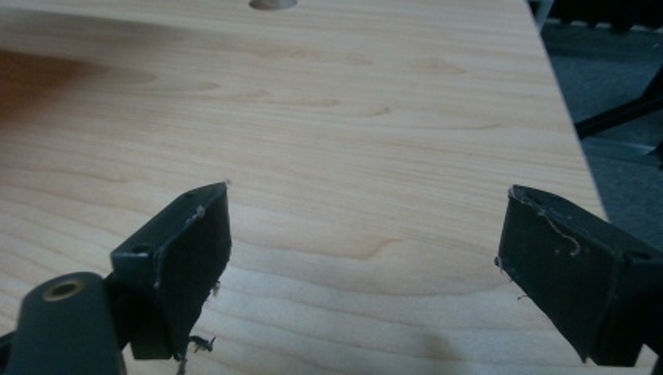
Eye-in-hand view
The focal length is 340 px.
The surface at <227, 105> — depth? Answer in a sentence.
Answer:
In camera coordinates, the surface at <227, 105> has a depth of 0.218 m.
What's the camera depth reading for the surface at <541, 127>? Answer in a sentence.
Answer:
The z-distance from the camera to the surface at <541, 127> is 0.202 m.
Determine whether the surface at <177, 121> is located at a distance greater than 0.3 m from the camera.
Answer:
No.
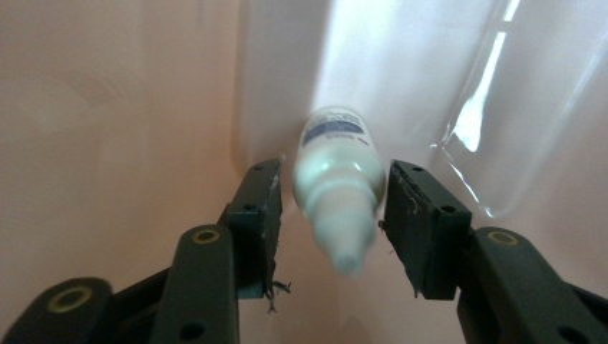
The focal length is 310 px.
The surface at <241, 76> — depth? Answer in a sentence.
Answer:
In camera coordinates, the surface at <241, 76> has a depth of 0.136 m.
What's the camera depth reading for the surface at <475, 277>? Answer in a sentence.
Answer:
The z-distance from the camera to the surface at <475, 277> is 0.066 m.
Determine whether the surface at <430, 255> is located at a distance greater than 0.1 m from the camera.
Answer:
No.
